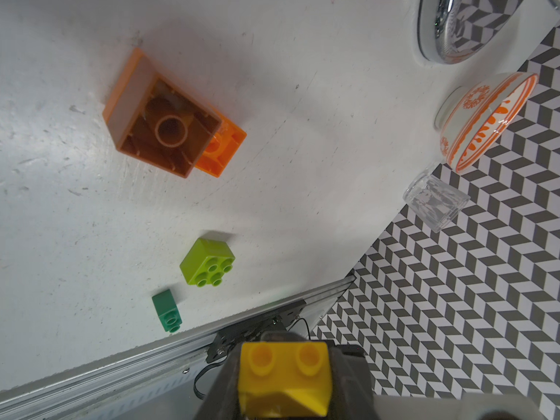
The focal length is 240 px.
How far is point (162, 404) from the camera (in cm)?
37.6
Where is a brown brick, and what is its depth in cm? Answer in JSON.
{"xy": [166, 121], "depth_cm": 10.6}
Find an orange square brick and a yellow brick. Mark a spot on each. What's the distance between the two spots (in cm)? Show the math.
Orange square brick: at (220, 150), depth ≈ 15.6 cm
Yellow brick: at (283, 377), depth ≈ 7.8 cm
Gap across the image ≈ 9.5 cm
Depth gap = 15.6 - 7.8 = 7.8 cm
Straight-line distance = √(gap across the image² + depth gap²) = √(9.5² + 7.8²) = 12.3 cm
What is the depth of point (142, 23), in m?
0.10
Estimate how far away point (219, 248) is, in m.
0.22
